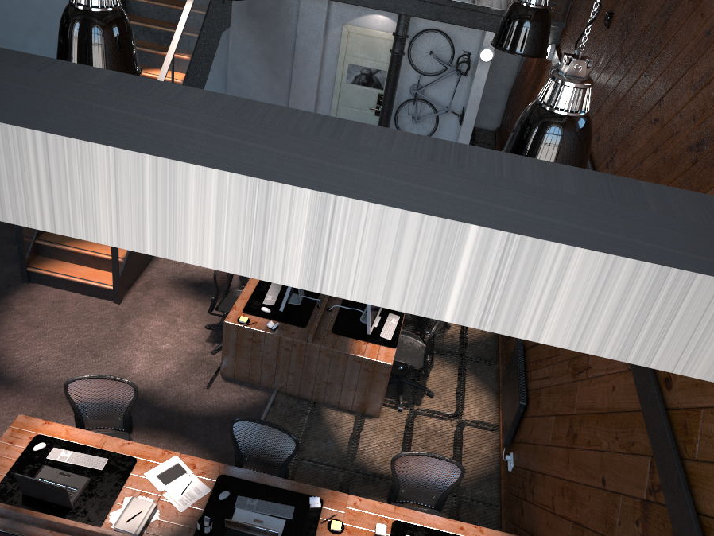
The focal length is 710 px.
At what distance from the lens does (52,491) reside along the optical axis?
488cm

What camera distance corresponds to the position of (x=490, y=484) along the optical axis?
6808mm

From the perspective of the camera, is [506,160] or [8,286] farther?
[8,286]

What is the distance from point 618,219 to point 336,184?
0.49 feet

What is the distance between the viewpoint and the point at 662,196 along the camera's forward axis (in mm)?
410

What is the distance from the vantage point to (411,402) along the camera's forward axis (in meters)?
7.59

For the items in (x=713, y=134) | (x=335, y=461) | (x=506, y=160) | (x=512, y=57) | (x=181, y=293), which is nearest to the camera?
(x=506, y=160)

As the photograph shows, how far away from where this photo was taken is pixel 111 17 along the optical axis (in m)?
3.54

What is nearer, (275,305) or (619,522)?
(619,522)

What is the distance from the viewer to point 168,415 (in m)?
6.86

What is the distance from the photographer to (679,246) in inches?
14.2

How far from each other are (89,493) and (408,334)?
374 centimetres

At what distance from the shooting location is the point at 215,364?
24.9 ft

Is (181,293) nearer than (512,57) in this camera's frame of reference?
Yes

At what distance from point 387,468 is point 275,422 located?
121 centimetres

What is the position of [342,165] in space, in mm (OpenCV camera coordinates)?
(-8, -55, 378)

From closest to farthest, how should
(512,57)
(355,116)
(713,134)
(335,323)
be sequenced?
(713,134) → (335,323) → (355,116) → (512,57)

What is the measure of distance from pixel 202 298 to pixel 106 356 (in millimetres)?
1466

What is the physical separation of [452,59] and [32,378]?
301 inches

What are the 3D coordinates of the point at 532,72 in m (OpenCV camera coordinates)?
(2.87, -3.20, 11.69)

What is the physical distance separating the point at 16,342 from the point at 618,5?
6.91 metres

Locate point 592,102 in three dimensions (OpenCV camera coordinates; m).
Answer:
(2.28, -1.60, 6.90)

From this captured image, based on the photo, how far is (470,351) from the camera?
850 cm
